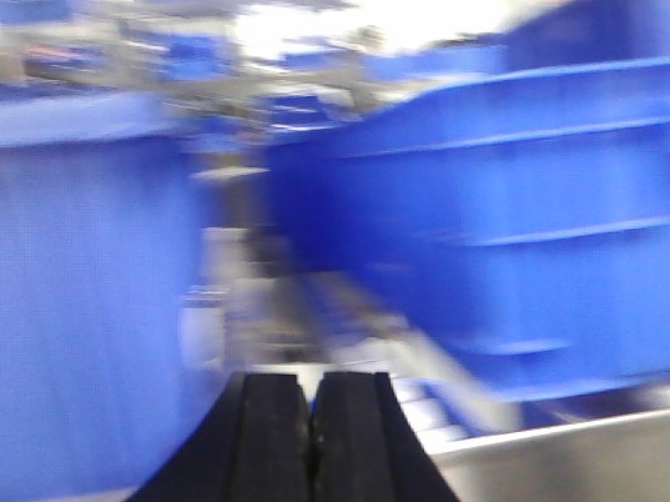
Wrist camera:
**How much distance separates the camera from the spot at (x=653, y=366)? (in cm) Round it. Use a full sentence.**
The spot at (x=653, y=366) is at a depth of 33 cm.

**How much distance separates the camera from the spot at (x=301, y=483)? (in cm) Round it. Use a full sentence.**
The spot at (x=301, y=483) is at a depth of 8 cm.

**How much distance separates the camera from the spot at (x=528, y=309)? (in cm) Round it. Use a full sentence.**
The spot at (x=528, y=309) is at a depth of 32 cm.

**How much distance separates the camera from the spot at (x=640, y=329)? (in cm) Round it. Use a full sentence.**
The spot at (x=640, y=329) is at a depth of 33 cm.

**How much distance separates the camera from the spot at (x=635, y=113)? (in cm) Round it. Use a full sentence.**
The spot at (x=635, y=113) is at a depth of 32 cm.

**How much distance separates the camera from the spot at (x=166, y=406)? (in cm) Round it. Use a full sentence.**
The spot at (x=166, y=406) is at a depth of 26 cm.

